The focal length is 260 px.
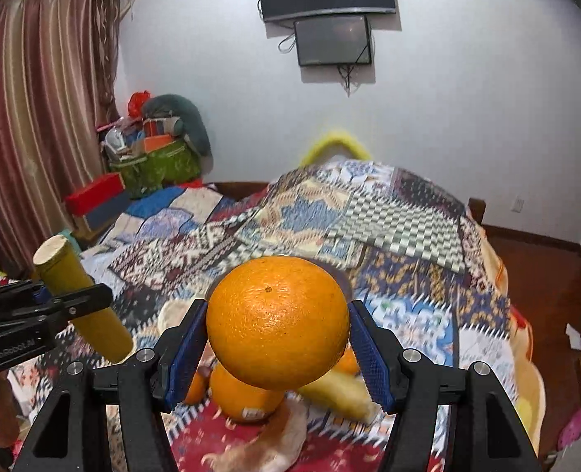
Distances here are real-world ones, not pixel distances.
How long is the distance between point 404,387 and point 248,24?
5.599 ft

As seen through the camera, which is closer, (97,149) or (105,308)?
(105,308)

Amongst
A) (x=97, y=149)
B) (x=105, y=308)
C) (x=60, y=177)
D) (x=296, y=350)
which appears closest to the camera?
(x=296, y=350)

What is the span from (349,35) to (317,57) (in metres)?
0.215

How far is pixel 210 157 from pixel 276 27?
40.04 inches

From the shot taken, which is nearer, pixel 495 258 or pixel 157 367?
pixel 157 367

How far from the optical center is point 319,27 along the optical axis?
3.260 ft

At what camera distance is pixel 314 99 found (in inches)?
51.42

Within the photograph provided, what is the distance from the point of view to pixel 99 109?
1382 millimetres

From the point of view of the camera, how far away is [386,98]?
46.19 inches

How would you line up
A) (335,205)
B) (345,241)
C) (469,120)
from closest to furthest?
1. (345,241)
2. (335,205)
3. (469,120)

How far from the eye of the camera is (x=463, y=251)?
1.373ft

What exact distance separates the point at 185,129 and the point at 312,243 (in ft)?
4.836

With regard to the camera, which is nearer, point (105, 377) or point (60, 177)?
point (105, 377)

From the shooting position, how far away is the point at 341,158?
1437 mm

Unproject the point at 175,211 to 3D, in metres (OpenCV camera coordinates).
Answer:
(-0.471, -0.102, 0.975)

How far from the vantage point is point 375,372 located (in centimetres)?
7.3

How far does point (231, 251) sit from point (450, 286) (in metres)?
0.373

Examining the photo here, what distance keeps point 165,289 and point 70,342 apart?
0.631 feet

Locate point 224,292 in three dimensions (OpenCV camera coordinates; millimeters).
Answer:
(-27, 24, 102)

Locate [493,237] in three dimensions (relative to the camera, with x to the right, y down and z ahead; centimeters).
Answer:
(137.2, 0.1, 132.1)

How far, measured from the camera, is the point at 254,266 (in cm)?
11.0

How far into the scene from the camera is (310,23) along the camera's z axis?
0.993 m
